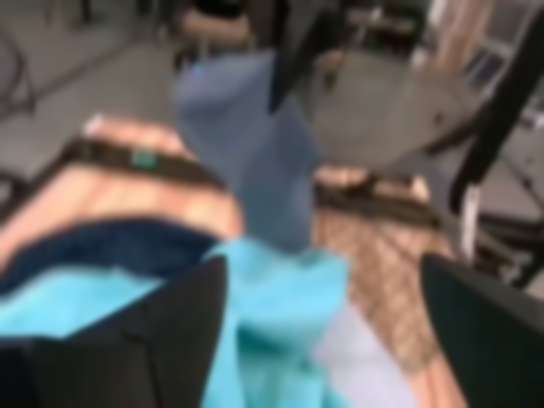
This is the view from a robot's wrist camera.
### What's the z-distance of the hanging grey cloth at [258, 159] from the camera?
25.2 centimetres from the camera.

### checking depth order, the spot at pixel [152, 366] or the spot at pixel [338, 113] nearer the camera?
It's the spot at pixel [152, 366].

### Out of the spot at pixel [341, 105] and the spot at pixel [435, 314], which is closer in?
The spot at pixel [435, 314].

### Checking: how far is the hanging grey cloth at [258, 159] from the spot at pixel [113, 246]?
Roughly 34.4 centimetres in a straight line.

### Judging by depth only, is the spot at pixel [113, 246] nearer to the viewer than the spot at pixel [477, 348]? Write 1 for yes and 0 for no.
0

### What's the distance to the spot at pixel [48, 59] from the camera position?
The spot at pixel [48, 59] sits about 340.8 centimetres away.

